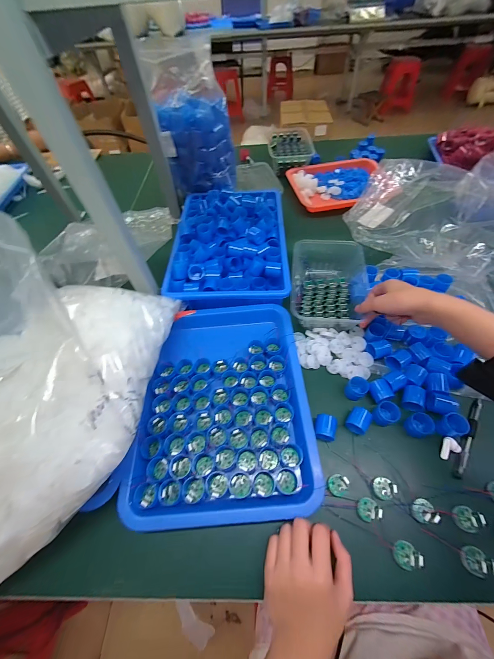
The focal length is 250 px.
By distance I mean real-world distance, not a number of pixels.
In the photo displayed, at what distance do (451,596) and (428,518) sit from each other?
3.48 inches

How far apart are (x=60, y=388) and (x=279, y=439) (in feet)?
0.946

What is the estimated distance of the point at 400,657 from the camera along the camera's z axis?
331 mm

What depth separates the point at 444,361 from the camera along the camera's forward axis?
0.409 meters

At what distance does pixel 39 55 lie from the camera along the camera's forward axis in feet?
0.806

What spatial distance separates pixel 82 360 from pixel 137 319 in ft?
0.315

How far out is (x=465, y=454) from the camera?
0.352 meters

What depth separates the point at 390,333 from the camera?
459 mm

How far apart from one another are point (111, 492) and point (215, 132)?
748mm

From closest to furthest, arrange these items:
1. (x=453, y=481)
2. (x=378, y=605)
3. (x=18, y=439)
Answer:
(x=18, y=439)
(x=453, y=481)
(x=378, y=605)

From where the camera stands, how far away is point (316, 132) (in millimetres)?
2008

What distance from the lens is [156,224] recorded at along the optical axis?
706 mm

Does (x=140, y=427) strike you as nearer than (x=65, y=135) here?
No

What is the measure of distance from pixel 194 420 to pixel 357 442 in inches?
9.61

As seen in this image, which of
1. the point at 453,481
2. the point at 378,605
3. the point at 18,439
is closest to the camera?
the point at 18,439

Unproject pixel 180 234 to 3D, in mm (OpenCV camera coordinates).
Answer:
(-151, -216, 573)

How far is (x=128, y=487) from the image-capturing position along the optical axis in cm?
32.6

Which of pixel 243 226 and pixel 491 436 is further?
pixel 243 226

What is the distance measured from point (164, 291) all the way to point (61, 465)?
31.0 cm

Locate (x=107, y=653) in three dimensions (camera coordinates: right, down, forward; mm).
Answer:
(-426, 984, 768)

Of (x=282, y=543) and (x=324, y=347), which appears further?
(x=324, y=347)

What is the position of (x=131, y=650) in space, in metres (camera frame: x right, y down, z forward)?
(-0.367, 1.018, 0.800)

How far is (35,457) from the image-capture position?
0.269 metres
